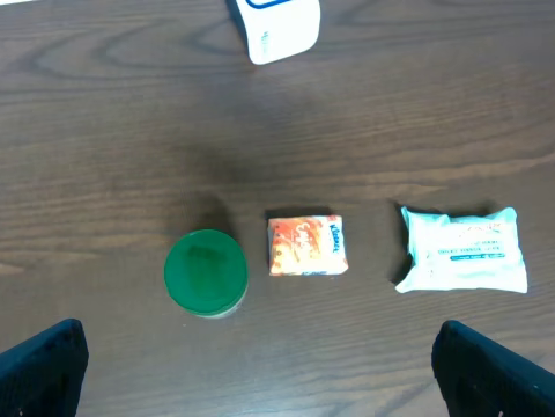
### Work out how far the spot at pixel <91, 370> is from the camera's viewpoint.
Approximately 33.2 centimetres.

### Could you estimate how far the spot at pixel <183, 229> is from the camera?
Roughly 37.9 centimetres from the viewpoint.

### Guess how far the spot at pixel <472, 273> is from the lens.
36.8 centimetres from the camera.

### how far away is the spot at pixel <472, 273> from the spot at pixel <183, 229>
My estimate is 28.6 centimetres.

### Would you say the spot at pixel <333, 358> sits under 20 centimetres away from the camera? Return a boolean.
False

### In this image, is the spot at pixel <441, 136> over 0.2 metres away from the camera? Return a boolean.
True

